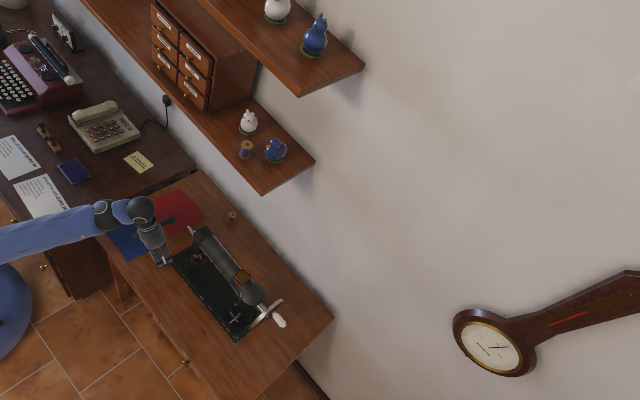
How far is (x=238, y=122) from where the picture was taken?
1.126 metres

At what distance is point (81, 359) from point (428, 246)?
5.664 feet

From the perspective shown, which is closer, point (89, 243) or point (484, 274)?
point (484, 274)

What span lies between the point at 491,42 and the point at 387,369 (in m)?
1.210

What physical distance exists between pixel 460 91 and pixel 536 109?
143 mm

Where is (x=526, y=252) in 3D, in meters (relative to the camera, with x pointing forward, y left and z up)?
(0.821, -0.451, -0.115)

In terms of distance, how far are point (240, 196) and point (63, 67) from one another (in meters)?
0.904

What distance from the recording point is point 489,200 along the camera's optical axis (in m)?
0.822

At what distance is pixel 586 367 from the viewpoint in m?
0.856

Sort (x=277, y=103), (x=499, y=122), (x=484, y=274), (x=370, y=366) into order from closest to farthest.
(x=499, y=122) < (x=484, y=274) < (x=277, y=103) < (x=370, y=366)

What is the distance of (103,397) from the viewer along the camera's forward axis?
1.720m

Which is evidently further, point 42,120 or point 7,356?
point 7,356

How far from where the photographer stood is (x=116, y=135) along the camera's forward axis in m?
1.575

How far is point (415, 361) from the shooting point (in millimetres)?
1294

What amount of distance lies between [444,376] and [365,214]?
1.994 ft

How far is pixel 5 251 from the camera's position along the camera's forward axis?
96.3 cm

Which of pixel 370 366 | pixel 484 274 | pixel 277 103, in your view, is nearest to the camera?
pixel 484 274

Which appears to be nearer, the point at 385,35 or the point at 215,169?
the point at 385,35

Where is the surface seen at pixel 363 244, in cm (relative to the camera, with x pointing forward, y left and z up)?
(118.5, -13.7, -14.0)

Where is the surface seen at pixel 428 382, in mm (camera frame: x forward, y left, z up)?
(1301, -376, -632)

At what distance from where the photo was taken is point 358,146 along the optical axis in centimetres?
100.5

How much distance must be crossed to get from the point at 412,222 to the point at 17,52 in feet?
5.744

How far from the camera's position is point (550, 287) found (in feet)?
2.697
